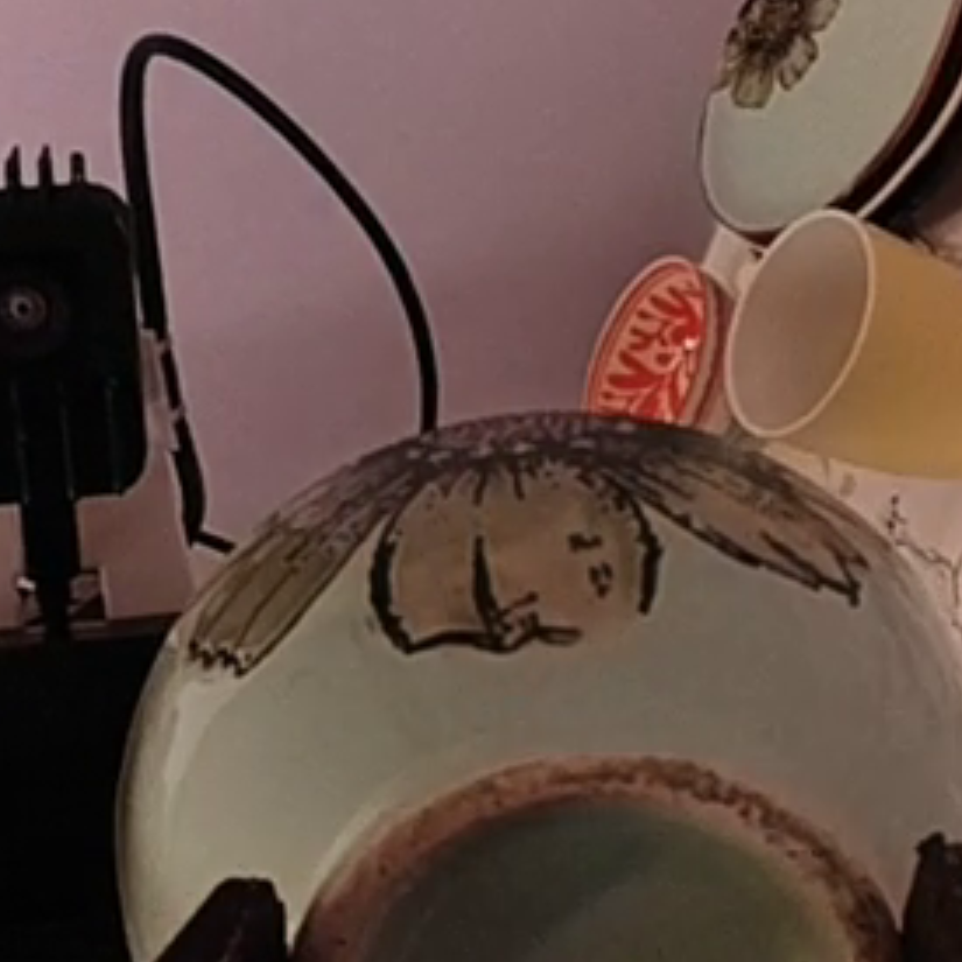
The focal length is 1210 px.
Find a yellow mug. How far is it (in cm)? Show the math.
Position in the image: (872, 358)
Endpoints: (864, 466), (923, 254)
Size in the image = √((923 − 864)² + (466 − 254)²) = 220 px
Actual size ≈ 7.3 cm
Depth = focal length × actual size ÷ size in the image = 1210 × 7.3 ÷ 220 = 40.1 cm
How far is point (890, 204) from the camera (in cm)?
50.0
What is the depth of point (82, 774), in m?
0.18
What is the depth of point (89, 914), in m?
0.17
